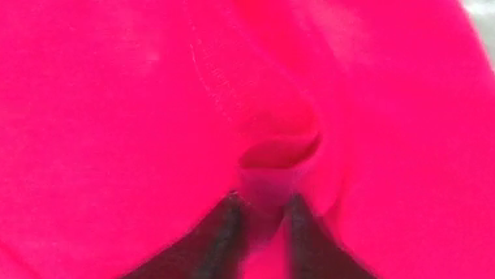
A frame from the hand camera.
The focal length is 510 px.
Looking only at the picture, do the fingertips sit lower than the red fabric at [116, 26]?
yes
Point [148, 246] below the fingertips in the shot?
yes
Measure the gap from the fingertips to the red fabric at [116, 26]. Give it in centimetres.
7.2
